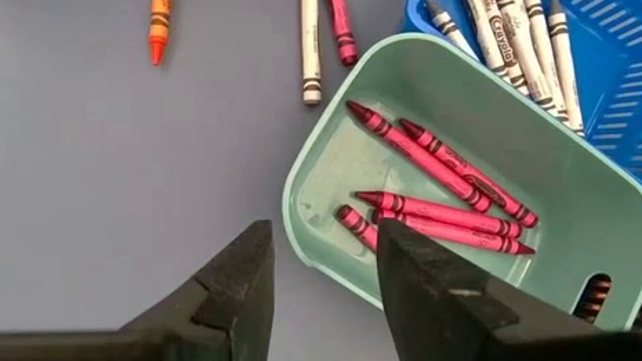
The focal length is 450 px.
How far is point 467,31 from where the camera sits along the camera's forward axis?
25.1cm

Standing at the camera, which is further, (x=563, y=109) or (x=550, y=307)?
(x=563, y=109)

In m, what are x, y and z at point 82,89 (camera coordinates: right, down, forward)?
(-0.112, -0.043, 0.202)

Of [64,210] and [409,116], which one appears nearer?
[64,210]

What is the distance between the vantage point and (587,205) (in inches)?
8.84

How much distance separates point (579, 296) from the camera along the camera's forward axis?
22.0 centimetres

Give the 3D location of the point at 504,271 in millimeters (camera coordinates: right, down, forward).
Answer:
(96, 48, 248)

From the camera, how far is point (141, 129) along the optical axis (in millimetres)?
208

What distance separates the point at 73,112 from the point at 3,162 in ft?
0.12

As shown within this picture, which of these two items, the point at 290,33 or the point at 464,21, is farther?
the point at 464,21

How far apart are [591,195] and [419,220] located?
0.257ft

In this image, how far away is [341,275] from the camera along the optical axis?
192 millimetres

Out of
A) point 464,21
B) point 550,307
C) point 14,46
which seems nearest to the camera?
point 550,307

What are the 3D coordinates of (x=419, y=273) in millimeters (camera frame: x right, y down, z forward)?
(17, 16, 82)

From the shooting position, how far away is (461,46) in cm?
24.2

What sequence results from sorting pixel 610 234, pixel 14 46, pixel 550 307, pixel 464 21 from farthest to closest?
pixel 464 21
pixel 610 234
pixel 14 46
pixel 550 307

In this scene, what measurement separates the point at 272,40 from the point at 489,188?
0.14m

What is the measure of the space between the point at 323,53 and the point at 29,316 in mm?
186

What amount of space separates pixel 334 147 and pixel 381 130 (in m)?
0.03

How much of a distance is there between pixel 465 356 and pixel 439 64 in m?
0.15

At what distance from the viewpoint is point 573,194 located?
0.744 feet

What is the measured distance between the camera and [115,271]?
202 millimetres

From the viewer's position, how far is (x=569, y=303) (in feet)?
0.73
